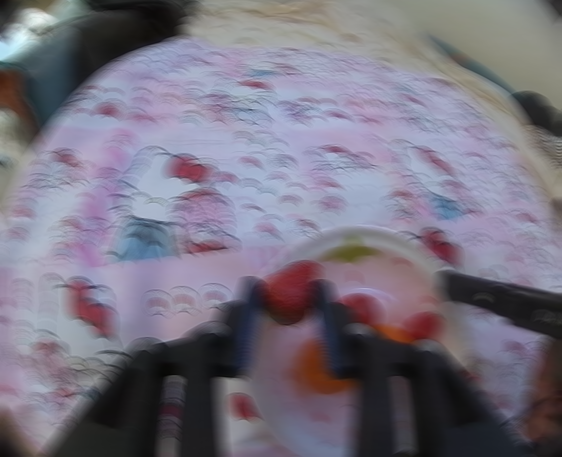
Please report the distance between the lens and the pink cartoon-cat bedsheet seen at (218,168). 208 mm
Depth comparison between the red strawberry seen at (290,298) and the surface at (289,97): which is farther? the surface at (289,97)
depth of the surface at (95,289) 124 mm
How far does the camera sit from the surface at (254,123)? 260 mm
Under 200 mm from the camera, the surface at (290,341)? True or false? true
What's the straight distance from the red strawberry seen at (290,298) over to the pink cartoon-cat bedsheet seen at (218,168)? 150 mm
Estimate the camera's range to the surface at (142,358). 59 mm
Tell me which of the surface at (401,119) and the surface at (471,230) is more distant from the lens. the surface at (401,119)
